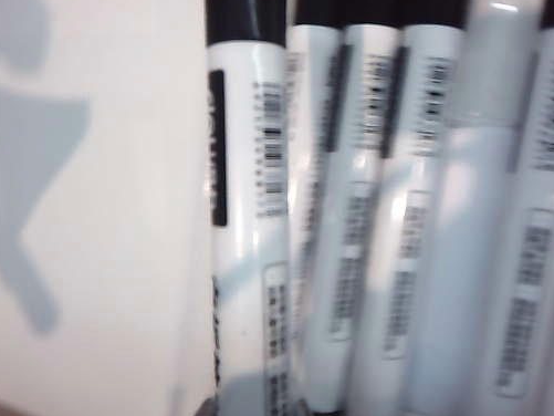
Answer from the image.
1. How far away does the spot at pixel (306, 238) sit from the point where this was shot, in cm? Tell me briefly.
13.9 cm from the camera.
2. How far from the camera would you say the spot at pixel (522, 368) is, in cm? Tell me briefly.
11.1 cm or so.
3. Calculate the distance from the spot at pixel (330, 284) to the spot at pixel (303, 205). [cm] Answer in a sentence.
I get 2.3 cm.
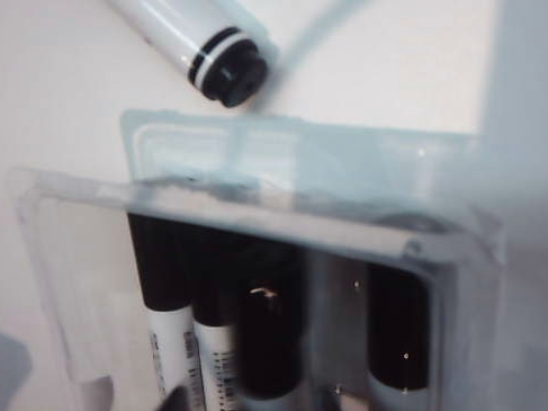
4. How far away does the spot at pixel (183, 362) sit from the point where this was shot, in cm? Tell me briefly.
13.7 cm from the camera.
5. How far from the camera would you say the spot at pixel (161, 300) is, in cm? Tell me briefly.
13.0 cm or so.
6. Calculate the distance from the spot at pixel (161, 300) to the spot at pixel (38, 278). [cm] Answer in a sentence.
I get 8.3 cm.
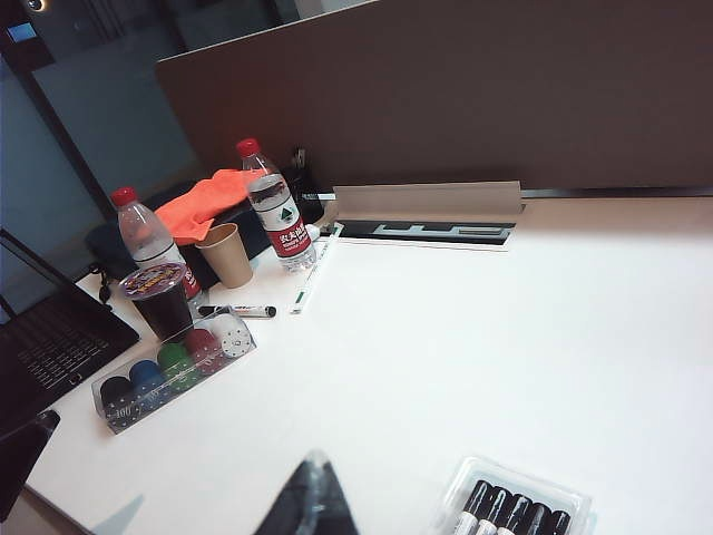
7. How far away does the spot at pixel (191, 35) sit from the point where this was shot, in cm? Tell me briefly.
334.6 cm from the camera.
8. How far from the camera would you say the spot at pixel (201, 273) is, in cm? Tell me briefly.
86.9 cm or so.
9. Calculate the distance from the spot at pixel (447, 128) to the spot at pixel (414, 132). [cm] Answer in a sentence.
I get 6.0 cm.
